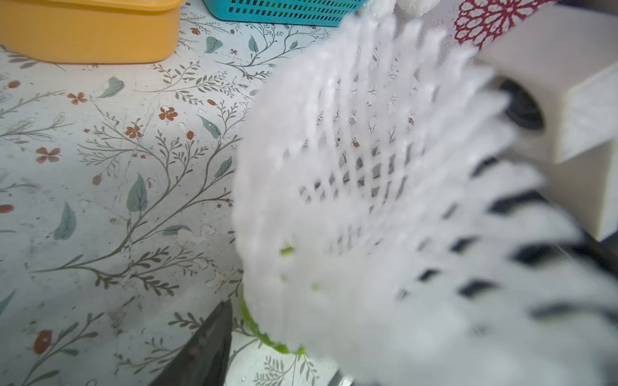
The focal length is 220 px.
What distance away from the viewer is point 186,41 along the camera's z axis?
25.5 centimetres

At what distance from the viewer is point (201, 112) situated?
22.8 cm

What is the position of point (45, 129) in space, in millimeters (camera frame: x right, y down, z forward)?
(-191, -45, 165)

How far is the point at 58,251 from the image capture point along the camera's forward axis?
5.65 inches

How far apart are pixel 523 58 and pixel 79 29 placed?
0.262 meters

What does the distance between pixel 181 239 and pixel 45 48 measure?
0.569 feet

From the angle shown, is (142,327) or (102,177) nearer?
(142,327)

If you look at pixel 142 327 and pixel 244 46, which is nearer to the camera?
pixel 142 327

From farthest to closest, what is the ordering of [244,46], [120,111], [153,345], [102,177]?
[244,46], [120,111], [102,177], [153,345]

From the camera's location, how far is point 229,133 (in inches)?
9.14

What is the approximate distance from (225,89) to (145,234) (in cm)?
17.0

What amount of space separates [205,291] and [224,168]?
0.347 feet

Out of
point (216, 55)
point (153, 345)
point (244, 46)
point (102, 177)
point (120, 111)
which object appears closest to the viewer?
point (153, 345)

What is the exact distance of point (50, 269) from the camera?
139 millimetres

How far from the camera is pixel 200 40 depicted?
0.264 m

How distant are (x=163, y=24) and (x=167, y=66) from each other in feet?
0.148

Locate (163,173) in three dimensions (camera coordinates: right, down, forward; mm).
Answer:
(-114, -14, 189)

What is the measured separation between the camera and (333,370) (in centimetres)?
18.8

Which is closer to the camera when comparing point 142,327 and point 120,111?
point 142,327

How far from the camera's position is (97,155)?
173 mm

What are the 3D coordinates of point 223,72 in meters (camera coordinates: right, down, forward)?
(-0.085, -0.133, 0.260)

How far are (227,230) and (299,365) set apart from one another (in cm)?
12.1

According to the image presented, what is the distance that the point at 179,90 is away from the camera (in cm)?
22.6
